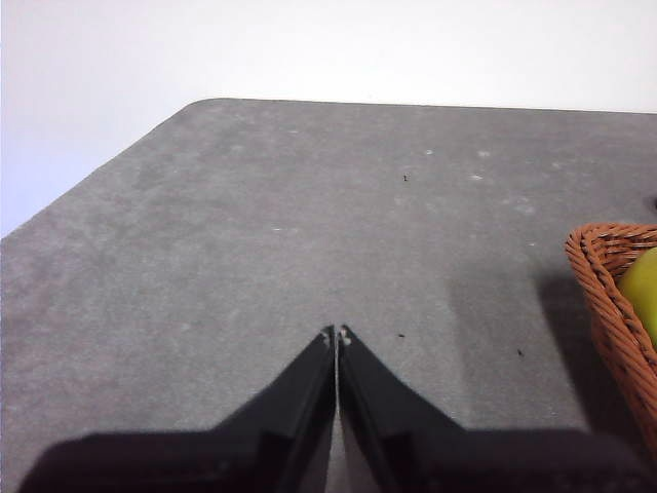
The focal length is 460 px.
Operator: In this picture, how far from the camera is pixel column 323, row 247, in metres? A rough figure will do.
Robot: 0.40
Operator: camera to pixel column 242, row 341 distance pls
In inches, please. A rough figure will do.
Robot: 12
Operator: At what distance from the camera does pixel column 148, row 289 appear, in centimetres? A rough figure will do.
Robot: 35
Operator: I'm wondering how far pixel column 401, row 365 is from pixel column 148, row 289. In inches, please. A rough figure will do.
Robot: 8
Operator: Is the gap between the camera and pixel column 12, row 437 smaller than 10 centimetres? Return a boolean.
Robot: False
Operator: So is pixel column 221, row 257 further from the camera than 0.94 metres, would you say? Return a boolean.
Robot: False
